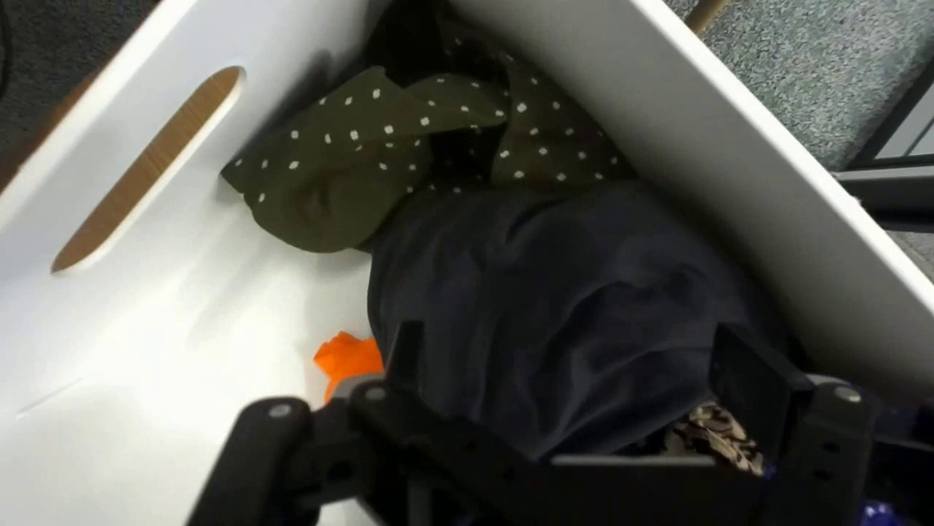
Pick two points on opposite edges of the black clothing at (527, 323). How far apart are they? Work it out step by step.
True size ≈ 18.2 cm
Edges: (374, 333), (772, 309)
Apparent size = √((772 − 374)² + (333 − 309)²) = 399 px
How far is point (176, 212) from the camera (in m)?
0.24
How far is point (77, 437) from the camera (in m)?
0.25
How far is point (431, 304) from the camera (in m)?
0.25
